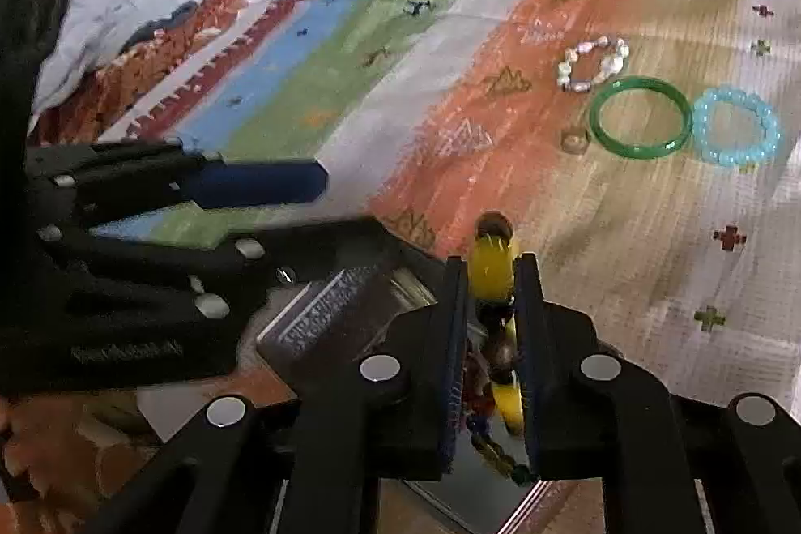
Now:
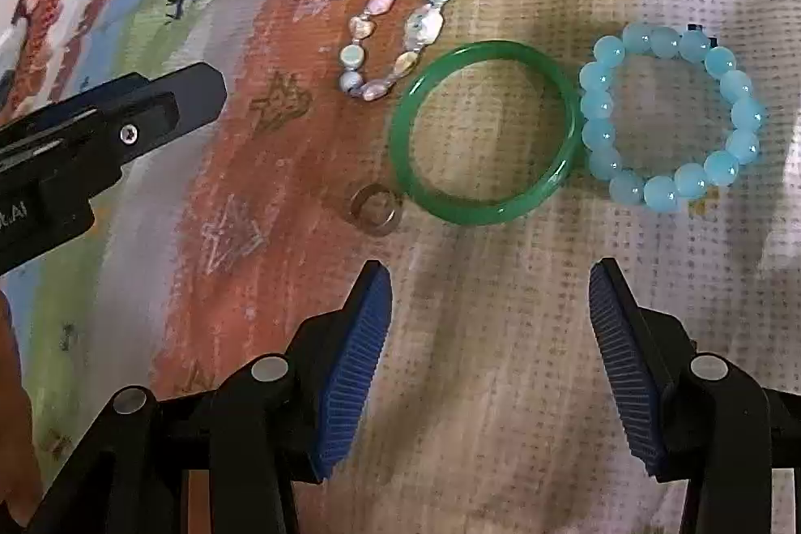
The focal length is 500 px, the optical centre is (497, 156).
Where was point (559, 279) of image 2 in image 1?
[671, 188]
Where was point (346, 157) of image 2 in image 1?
[556, 115]
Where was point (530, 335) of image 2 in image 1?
[654, 208]
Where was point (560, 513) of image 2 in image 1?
[660, 293]
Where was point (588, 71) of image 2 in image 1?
[698, 103]
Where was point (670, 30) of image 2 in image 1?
[742, 93]
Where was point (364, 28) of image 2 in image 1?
[574, 57]
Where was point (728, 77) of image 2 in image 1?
[766, 118]
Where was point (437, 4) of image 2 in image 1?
[621, 55]
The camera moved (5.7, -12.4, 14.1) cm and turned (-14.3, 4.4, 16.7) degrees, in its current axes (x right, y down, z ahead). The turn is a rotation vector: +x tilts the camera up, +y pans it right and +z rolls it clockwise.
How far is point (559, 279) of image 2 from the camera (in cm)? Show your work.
Match in image 1: (671, 188)
Lens distortion: small
Without the rotation = (671, 188) rotated by (14.3, -4.4, -16.7) degrees = (617, 18)
Disparity in y = 18 - 279 = -261 px
Pixels from centre = 18 - 156 = -138 px
Depth = (focal length · move down - pixels from centre · move ahead) / disparity = (500 · (-12.4) - (-138) · 14.1) / (-261) = (-6200 - (-1945.8)) / (-261) = -4254.2 / (-261) = 16.3 cm
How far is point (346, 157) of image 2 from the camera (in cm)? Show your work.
Match in image 1: (556, 115)
Lens distortion: small
Without the rotation = (556, 115) rotated by (14.3, -4.4, -16.7) degrees = (486, -24)
Disparity in y = -24 - 157 = -181 px
Pixels from centre = -24 - 156 = -180 px
Depth = (focal length · move down - pixels from centre · move ahead) / disparity = (500 · (-12.4) - (-180) · 14.1) / (-181) = (-6200 - (-2538)) / (-181) = -3662 / (-181) = 20.2 cm
